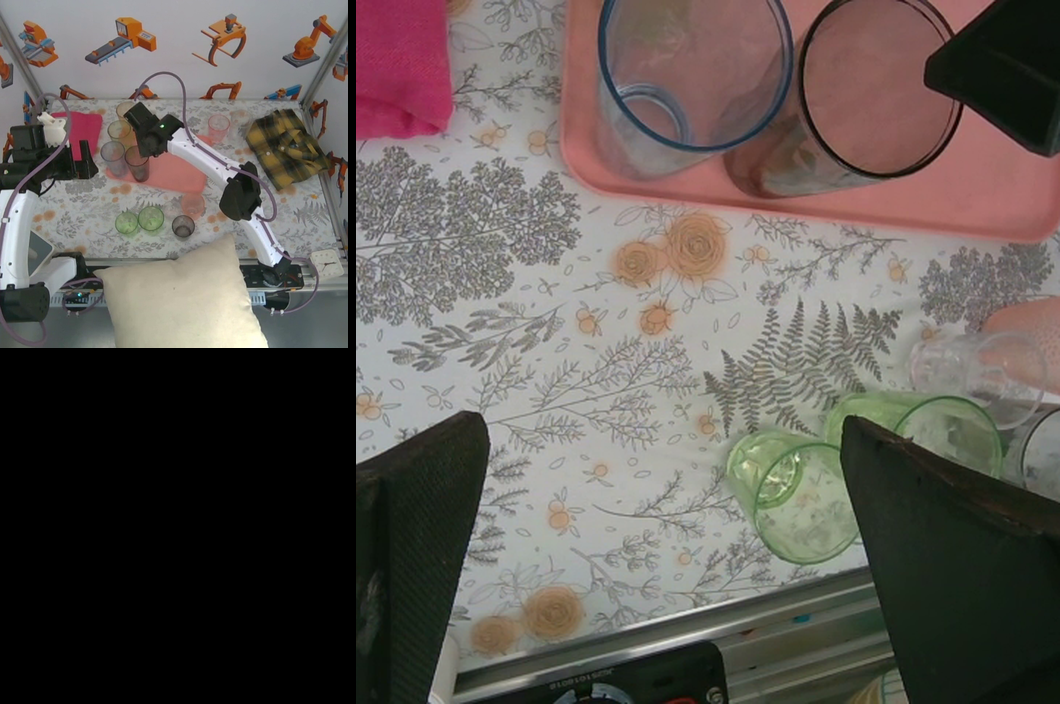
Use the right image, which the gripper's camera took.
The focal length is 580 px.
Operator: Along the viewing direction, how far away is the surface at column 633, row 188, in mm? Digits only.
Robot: 367
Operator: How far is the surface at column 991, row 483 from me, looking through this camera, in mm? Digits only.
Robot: 100
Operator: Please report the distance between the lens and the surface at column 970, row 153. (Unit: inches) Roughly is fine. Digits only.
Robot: 17
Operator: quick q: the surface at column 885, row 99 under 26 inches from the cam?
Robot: Yes.
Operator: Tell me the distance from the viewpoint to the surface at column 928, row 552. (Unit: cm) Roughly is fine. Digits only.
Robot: 10
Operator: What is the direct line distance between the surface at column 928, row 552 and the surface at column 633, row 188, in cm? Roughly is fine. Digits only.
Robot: 31
